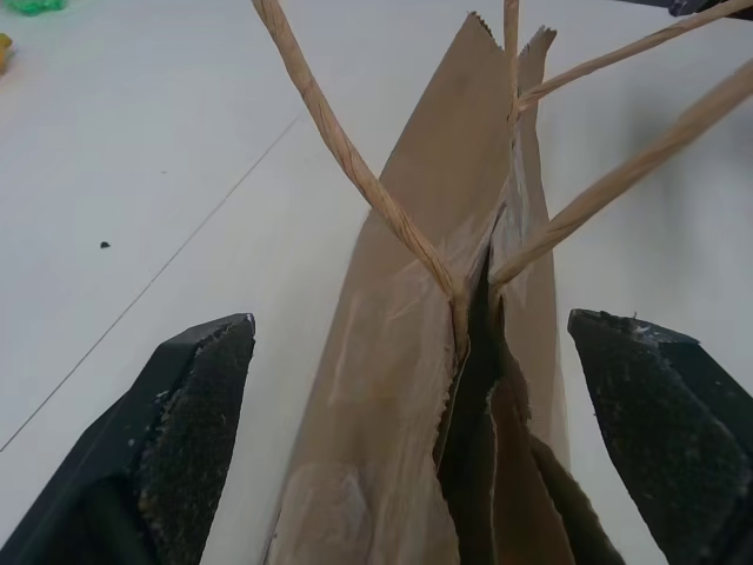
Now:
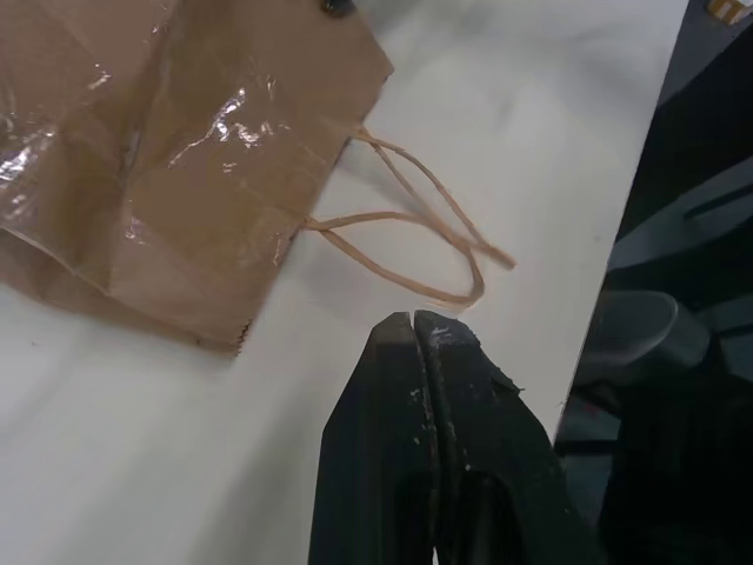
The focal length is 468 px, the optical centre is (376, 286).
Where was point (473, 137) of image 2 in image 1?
[684, 281]
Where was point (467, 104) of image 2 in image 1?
[655, 242]
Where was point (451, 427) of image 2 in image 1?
on the gripper
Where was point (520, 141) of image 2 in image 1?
[728, 271]
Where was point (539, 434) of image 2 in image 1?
on the gripper
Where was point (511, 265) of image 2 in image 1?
out of view
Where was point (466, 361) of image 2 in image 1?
on the gripper
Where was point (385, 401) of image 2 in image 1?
on the gripper
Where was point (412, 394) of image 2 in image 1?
on the gripper
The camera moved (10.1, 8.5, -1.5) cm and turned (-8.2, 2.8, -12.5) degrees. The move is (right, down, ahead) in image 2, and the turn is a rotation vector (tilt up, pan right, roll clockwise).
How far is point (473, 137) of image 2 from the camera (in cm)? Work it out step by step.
Match in image 1: (684, 281)
Lens distortion: small
Without the rotation = (684, 281) rotated by (8.2, -2.8, 12.5) degrees = (654, 278)
Shift in x = 654 - 473 = 181 px
Pixels from centre = 654 - 376 = 278 px
Depth = (focal length · move right - pixels from centre · move ahead) / shift = (468 · 10.1 - 278 · (-1.5)) / 181 = (4726.8 - (-417)) / 181 = 5143.8 / 181 = 28.4 cm
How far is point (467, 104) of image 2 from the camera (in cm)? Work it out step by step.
Match in image 1: (655, 242)
Lens distortion: small
Without the rotation = (655, 242) rotated by (8.2, -2.8, 12.5) degrees = (639, 235)
Shift in x = 639 - 467 = 172 px
Pixels from centre = 639 - 376 = 263 px
Depth = (focal length · move right - pixels from centre · move ahead) / shift = (468 · 10.1 - 263 · (-1.5)) / 172 = (4726.8 - (-394.5)) / 172 = 5121.3 / 172 = 29.8 cm
